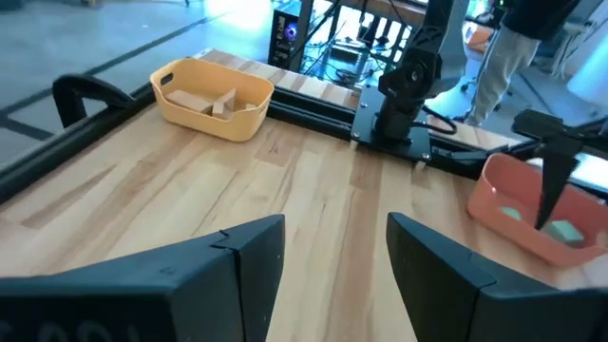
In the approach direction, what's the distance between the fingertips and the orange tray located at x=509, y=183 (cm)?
About 31.0 cm, forward only.

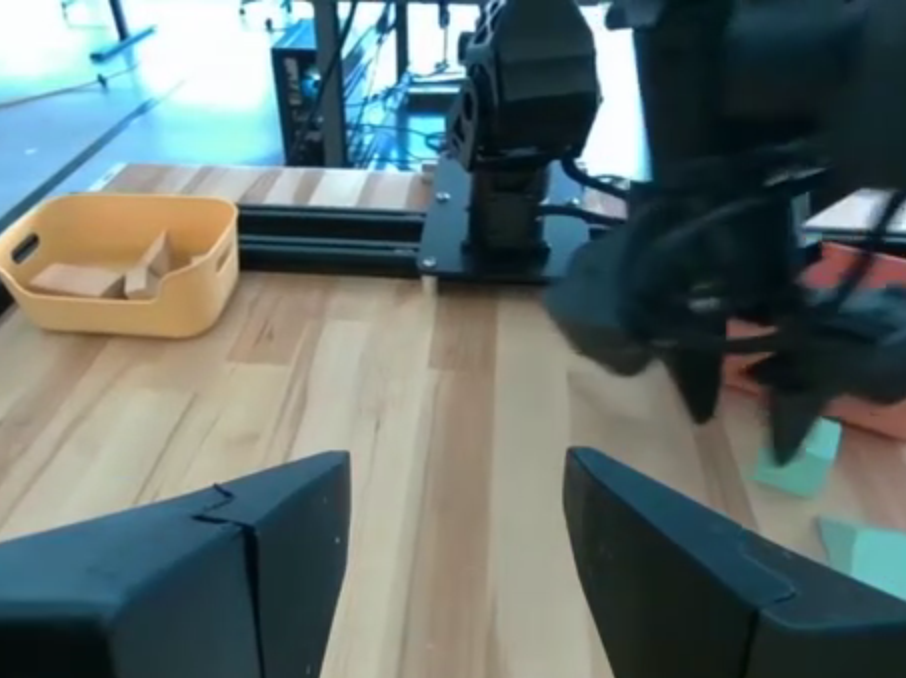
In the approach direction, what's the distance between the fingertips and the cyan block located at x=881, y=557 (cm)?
About 14.0 cm, forward only.

